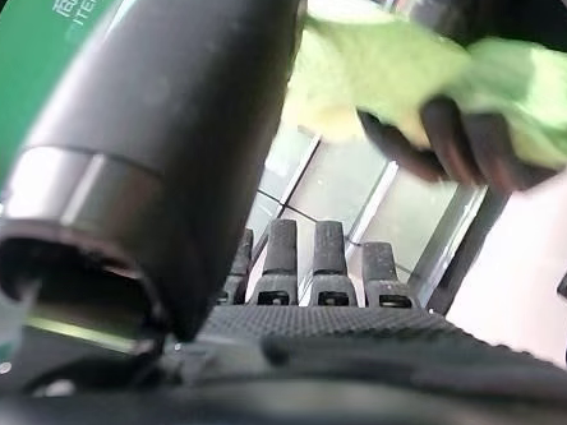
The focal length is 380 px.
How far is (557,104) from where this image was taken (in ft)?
0.537

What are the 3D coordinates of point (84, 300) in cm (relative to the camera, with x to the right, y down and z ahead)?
(-2.7, 1.2, 5.5)

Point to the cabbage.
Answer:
[393, 67]

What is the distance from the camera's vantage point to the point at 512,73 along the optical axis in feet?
0.559

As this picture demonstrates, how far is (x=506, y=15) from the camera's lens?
0.674 ft

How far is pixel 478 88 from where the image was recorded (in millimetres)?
170

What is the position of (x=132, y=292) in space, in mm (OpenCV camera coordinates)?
(-21, 11, 56)

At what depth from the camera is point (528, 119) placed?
16.4 centimetres

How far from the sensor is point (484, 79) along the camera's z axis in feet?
0.559

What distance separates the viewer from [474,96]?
0.557ft

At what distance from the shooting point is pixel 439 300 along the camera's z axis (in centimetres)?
190.9
